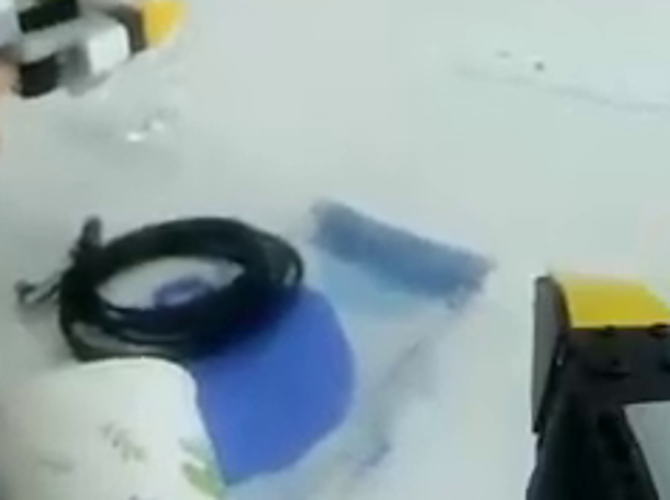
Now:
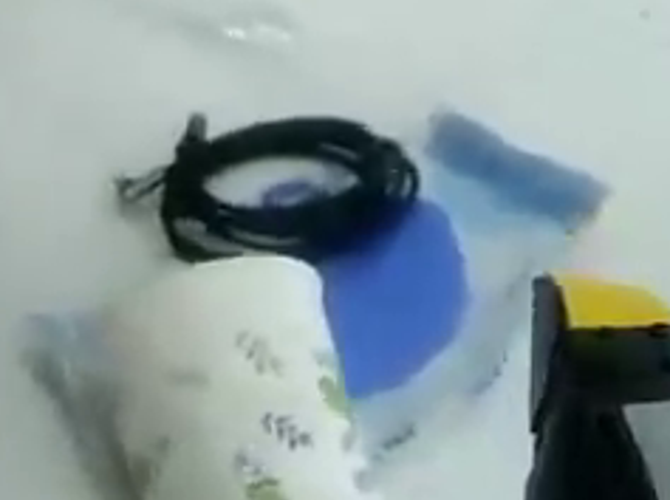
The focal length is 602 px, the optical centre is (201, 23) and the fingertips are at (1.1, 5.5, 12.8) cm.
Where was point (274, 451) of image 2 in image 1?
out of view
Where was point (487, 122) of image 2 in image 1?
[368, 210]
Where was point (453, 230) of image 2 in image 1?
[337, 315]
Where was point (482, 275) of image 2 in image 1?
[367, 357]
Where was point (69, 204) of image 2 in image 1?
out of view
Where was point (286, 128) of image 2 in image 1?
[173, 229]
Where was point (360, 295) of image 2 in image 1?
[242, 387]
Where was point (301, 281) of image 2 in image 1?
[168, 378]
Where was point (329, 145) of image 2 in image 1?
[215, 243]
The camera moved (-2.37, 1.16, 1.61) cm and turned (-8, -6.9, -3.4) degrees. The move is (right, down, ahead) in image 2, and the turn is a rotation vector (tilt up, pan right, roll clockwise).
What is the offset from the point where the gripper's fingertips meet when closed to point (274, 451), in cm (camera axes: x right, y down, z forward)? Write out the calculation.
Same point in image 1: out of view, so can't triangulate
Depth by eye ≈ 10.6 cm
Right of the camera ≈ 1.6 cm
Down from the camera ≈ 9.3 cm
From the fingertips = (right, down, depth) − fingertips = (1.6, 9.3, 10.6) − (1.1, 5.5, 12.8) = (0.5, 3.8, -2.2) cm
Would the fingertips close on that exact spot? no
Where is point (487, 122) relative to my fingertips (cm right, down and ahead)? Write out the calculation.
Same point in image 1: (368, 210)
Lens distortion: too large to triangulate
Depth by eye ≈ 28.8 cm
Right of the camera ≈ 15.1 cm
Down from the camera ≈ 5.2 cm
From the fingertips = (right, down, depth) − fingertips = (15.1, 5.2, 28.8) − (1.1, 5.5, 12.8) = (14.0, -0.3, 16.0) cm
Would the fingertips close on that exact spot? no
